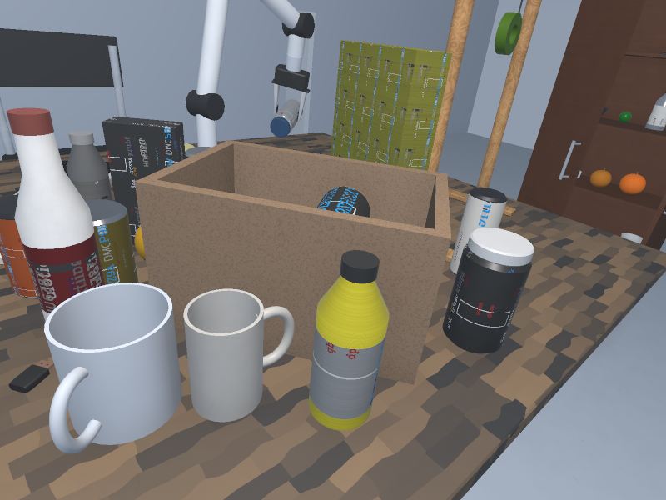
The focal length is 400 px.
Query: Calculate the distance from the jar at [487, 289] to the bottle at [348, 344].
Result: about 0.191 m
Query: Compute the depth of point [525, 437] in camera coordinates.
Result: about 1.119 m
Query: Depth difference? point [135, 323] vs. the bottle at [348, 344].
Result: about 0.064 m
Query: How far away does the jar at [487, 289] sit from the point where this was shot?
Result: about 0.429 m
